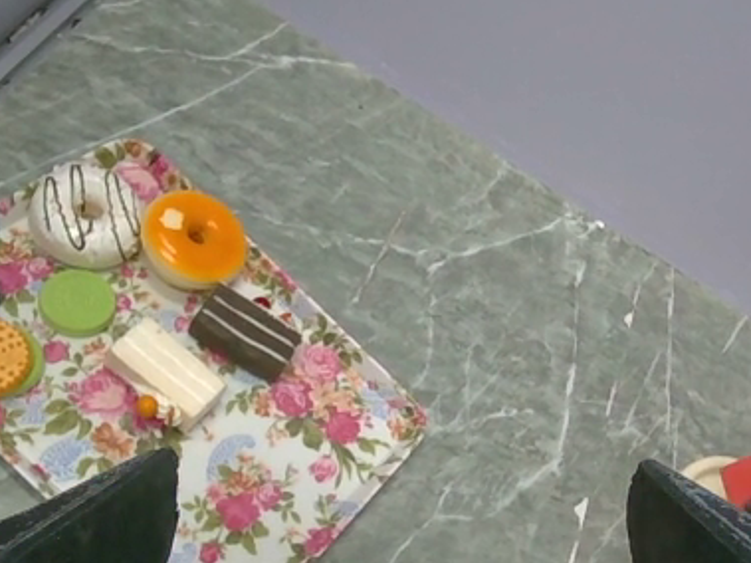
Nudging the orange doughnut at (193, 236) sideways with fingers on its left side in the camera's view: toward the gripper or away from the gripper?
toward the gripper

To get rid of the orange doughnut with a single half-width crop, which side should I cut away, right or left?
left

